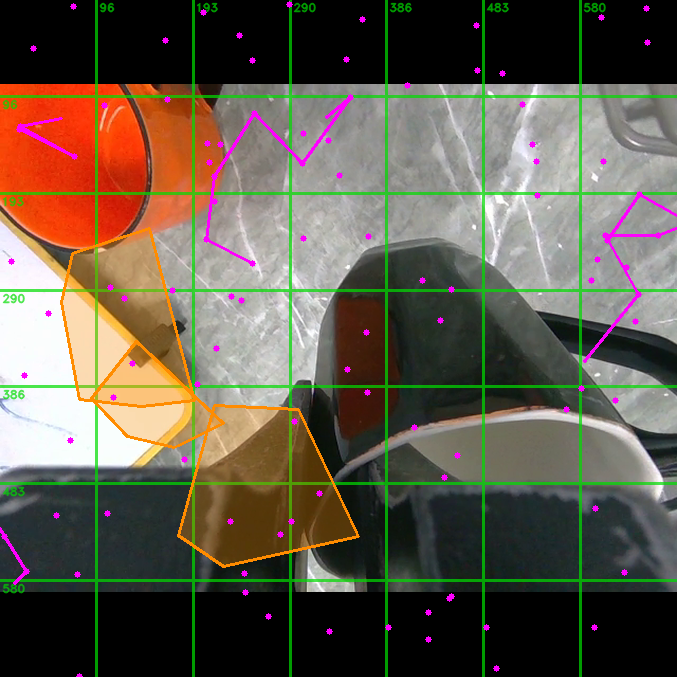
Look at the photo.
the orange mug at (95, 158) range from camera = 24 centimeters.
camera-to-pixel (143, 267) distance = 29 centimeters.
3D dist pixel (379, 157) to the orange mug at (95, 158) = 17 centimeters.
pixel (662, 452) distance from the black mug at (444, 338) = 7 centimeters.
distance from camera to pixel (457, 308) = 10 centimeters.
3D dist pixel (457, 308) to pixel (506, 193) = 16 centimeters.
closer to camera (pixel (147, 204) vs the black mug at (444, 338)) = The black mug at (444, 338).
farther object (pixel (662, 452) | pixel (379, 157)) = Pixel (379, 157).
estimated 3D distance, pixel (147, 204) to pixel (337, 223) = 11 centimeters.
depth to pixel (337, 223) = 25 centimeters.
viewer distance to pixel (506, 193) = 23 centimeters.
